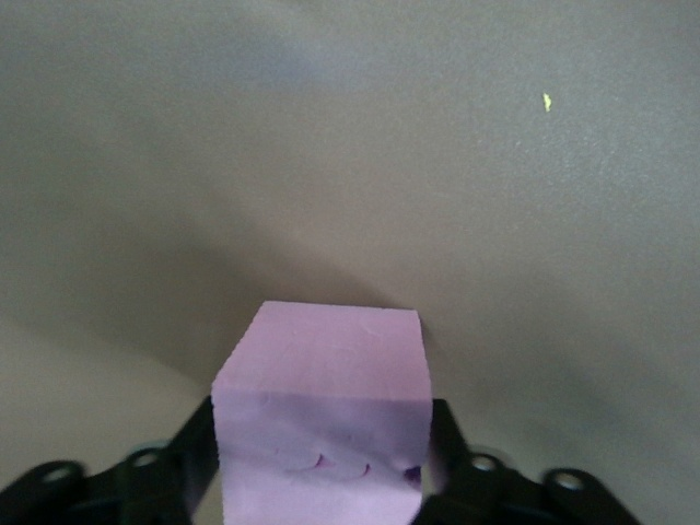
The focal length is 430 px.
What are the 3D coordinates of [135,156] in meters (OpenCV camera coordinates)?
(-0.080, -0.040, 0.154)

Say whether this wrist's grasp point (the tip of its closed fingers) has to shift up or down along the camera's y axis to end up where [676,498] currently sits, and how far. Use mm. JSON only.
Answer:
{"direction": "down", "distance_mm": 43}

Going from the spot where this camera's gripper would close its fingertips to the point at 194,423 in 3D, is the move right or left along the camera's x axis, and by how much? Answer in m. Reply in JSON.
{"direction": "left", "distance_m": 0.040}

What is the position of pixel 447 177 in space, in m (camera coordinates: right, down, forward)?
(0.034, -0.032, 0.151)

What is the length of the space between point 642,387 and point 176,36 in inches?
8.73

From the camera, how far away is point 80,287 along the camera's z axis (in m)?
0.172

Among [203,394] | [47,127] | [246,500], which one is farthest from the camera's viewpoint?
[203,394]

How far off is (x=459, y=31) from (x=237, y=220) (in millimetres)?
100

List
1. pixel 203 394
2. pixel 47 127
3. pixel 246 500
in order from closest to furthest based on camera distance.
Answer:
pixel 246 500 → pixel 47 127 → pixel 203 394

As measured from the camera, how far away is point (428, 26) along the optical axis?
5.33 inches

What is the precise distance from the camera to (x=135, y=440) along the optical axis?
0.648 feet

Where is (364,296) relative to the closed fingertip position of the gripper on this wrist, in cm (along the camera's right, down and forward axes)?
(1.5, -5.1, 0.3)

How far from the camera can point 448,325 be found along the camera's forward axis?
16.9cm

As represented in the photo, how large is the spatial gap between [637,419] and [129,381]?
22.1cm

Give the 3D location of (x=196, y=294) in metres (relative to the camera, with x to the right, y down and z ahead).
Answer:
(-0.063, 0.011, 0.171)

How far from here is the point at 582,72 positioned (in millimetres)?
137

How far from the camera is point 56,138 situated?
153 millimetres

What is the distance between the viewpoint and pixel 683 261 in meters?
0.156

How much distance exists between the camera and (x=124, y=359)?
183 mm

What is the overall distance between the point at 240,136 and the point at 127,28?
0.161ft

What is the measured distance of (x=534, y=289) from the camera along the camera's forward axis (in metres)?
0.163

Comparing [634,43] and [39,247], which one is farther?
[39,247]

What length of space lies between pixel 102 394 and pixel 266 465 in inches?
4.39

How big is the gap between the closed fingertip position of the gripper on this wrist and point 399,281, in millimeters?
63

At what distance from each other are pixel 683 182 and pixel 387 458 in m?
0.138

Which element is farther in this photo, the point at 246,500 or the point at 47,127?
the point at 47,127

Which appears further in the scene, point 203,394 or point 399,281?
point 203,394
